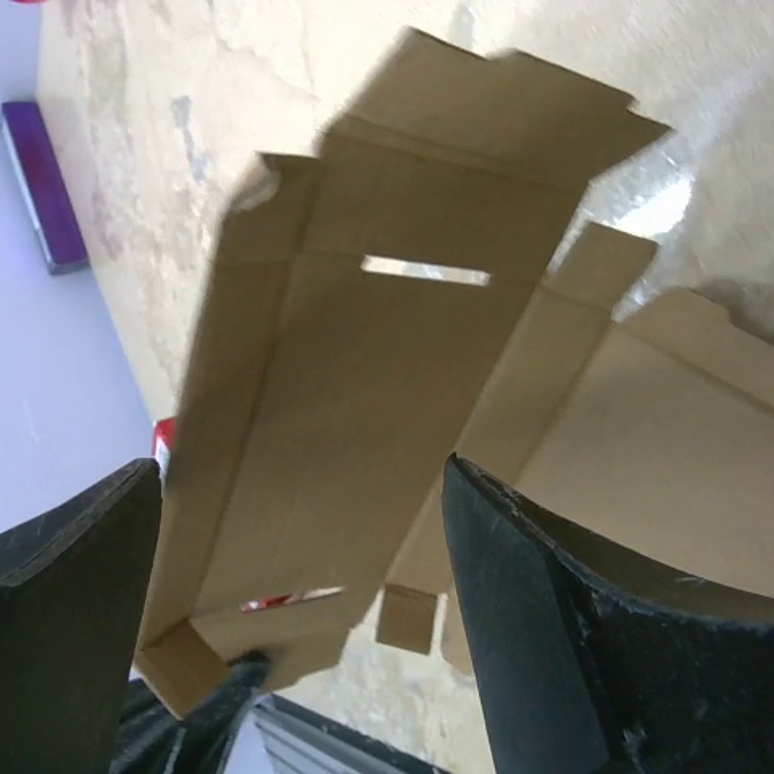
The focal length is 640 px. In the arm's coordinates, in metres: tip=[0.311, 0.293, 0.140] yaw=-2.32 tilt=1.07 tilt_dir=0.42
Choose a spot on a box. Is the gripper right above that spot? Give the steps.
Box: at (336, 379)
Spot straight below the gripper: (575, 372)
Error right in the image ~ -0.016 m
Error up in the image ~ 0.011 m
Image right, in the arm's axes = (cos(yaw), sin(yaw)) = (cos(-2.32), sin(-2.32)) = (-0.681, -0.732)
Image up, in the arm's axes = (-sin(yaw), cos(yaw)) = (0.732, -0.681)
Move = error right * image right + error up * image up = -0.016 * (-0.681, -0.732) + 0.011 * (0.732, -0.681) = (0.019, 0.004) m
Target = tip + move = (0.311, 0.293) + (0.019, 0.004) = (0.330, 0.297) m
Distance to move = sqrt(0.019**2 + 0.004**2) = 0.019 m
Lined up (within 0.02 m)? 0.019 < 0.02, so yes
